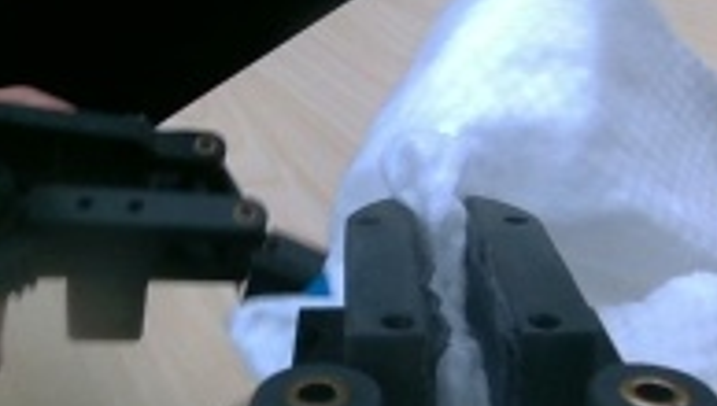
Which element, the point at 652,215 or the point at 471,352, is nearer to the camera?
the point at 471,352

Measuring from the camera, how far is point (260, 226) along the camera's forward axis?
175 mm

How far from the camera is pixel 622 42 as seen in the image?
134 mm

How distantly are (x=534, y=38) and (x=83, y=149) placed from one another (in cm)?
10.2

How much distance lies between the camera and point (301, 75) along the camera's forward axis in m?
0.463

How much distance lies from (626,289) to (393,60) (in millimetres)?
322

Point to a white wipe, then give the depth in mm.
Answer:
(589,123), 122 mm

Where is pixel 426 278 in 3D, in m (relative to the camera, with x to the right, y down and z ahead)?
(0.008, 0.009, 0.099)

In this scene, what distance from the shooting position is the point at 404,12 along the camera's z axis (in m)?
0.473

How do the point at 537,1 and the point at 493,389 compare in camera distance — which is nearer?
the point at 493,389

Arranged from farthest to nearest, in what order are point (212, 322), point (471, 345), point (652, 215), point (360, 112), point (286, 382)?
1. point (360, 112)
2. point (212, 322)
3. point (652, 215)
4. point (471, 345)
5. point (286, 382)

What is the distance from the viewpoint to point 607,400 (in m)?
0.067

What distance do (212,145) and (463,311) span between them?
108 millimetres

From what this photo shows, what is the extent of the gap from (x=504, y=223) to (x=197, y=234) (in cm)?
9.1

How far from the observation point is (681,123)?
5.50 inches

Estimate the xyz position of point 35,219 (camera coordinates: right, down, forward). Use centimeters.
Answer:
(-6.5, 0.3, 16.1)

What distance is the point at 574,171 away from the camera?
0.122 metres

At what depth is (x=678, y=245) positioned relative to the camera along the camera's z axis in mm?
131
